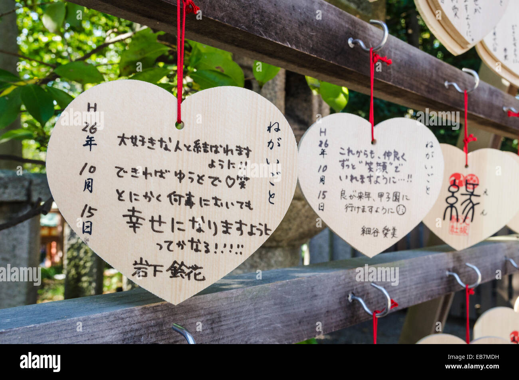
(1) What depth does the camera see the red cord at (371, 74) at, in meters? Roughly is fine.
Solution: Roughly 0.37 m
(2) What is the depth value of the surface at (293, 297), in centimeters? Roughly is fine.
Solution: Roughly 34 cm
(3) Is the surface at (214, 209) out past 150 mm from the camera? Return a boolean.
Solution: True
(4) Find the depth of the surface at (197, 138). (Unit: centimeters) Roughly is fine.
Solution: Roughly 29 cm
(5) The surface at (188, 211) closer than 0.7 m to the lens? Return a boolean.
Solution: True
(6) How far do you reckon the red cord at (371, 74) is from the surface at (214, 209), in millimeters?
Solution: Roughly 151 mm
